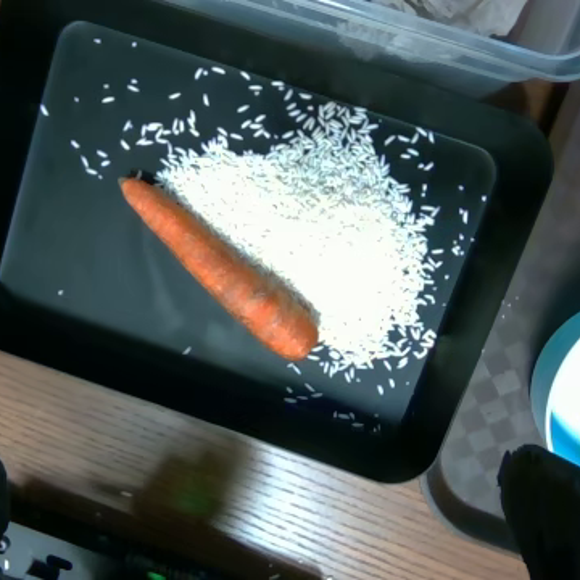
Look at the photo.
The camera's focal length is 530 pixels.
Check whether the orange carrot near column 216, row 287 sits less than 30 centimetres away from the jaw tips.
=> yep
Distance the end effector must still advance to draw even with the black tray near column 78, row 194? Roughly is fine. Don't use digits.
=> twenty-two centimetres
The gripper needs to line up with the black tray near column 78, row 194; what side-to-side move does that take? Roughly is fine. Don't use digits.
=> left by ten centimetres
